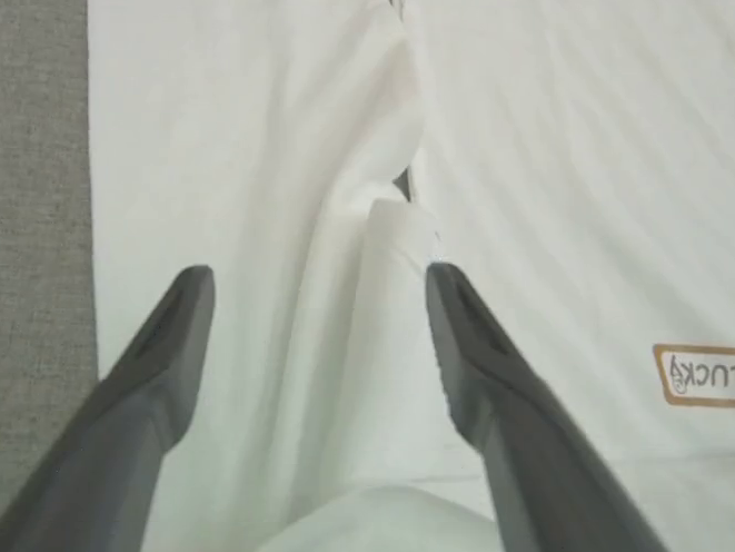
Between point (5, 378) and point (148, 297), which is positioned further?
point (148, 297)

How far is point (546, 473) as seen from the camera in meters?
0.070

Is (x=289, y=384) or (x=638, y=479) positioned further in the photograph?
(x=638, y=479)

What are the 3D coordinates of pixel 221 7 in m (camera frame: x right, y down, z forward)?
(-0.058, -0.108, 0.207)

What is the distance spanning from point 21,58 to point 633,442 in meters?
0.245

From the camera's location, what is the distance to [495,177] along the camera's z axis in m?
0.218

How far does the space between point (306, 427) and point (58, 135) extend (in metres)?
0.122

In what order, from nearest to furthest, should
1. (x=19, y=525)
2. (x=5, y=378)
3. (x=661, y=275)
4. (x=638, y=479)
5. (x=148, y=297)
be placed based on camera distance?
(x=19, y=525), (x=5, y=378), (x=148, y=297), (x=638, y=479), (x=661, y=275)

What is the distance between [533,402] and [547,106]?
195 mm

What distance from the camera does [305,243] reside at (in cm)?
18.1

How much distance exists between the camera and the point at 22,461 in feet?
0.432

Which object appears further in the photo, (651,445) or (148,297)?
(651,445)

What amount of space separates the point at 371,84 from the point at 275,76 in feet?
0.130

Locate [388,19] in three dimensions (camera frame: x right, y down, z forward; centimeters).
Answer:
(0.9, -11.2, 23.4)

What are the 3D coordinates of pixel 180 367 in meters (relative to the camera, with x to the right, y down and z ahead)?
(-0.030, 0.015, 0.084)

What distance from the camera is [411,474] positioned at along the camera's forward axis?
6.33 inches

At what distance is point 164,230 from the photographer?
0.165 metres

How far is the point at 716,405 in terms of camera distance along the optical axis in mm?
211

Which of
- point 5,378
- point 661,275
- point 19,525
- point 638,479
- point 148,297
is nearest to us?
point 19,525

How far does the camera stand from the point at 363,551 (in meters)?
0.155

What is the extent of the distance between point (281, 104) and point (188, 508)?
139 mm

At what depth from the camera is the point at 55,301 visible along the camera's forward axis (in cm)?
14.7
